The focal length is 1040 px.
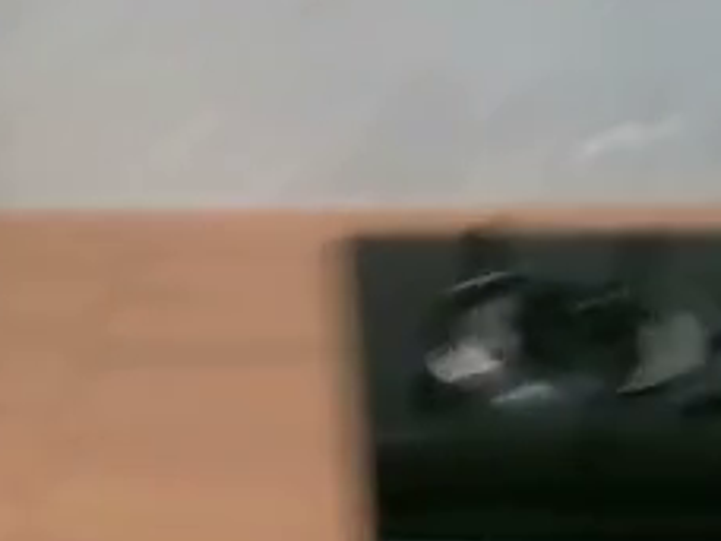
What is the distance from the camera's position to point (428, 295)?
0.781 meters

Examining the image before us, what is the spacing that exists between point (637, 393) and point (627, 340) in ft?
0.176

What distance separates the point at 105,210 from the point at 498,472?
1.626ft

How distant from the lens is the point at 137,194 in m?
0.940

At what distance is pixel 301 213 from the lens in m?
0.930

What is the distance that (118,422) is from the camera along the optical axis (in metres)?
0.642

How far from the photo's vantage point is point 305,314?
76.2cm

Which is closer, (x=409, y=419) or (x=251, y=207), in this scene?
(x=409, y=419)

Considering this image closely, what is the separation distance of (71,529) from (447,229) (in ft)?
1.478

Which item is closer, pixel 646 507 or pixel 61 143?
pixel 646 507

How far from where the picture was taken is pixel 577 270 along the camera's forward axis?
31.81 inches

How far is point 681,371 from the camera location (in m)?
0.681

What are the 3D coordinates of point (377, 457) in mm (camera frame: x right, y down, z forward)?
(9, 110, 609)

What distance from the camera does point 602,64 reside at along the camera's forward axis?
2.920ft

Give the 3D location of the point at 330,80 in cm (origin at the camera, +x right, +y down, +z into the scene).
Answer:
(-2.7, -16.2, 89.2)

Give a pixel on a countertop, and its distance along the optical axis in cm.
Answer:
(143,460), 60.5 cm

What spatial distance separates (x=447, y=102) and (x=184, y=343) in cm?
33.1
